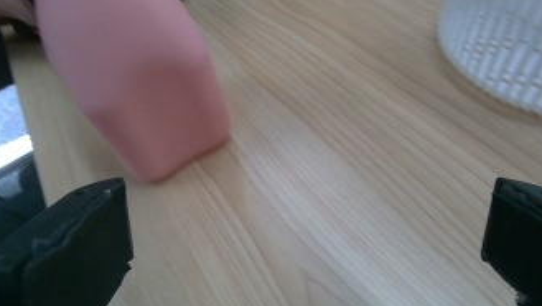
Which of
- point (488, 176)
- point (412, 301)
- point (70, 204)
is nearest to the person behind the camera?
point (70, 204)

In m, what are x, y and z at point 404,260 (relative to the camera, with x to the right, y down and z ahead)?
(0.061, 0.049, 0.161)

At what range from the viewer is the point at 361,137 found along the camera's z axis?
20.8 cm

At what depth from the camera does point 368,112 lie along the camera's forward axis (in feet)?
0.719

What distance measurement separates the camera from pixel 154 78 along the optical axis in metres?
0.160

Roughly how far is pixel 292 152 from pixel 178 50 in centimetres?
8.6

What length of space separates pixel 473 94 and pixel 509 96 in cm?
2.2

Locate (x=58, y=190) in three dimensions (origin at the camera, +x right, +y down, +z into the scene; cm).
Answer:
(-13.0, 2.3, 21.8)

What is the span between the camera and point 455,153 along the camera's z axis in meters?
0.192

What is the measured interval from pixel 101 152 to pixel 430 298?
0.678 feet

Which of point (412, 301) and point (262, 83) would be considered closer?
point (412, 301)

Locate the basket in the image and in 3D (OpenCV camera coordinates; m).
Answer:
(541, 40), at (0.129, -0.054, 0.171)

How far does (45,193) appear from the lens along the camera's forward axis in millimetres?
219

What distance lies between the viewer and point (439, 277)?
0.506 feet

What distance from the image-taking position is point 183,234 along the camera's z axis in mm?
186

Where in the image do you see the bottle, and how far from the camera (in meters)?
[130, 76], 0.155 meters

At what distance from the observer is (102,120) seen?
0.533 ft

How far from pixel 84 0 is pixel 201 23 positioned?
18.1cm

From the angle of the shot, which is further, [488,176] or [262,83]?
[262,83]
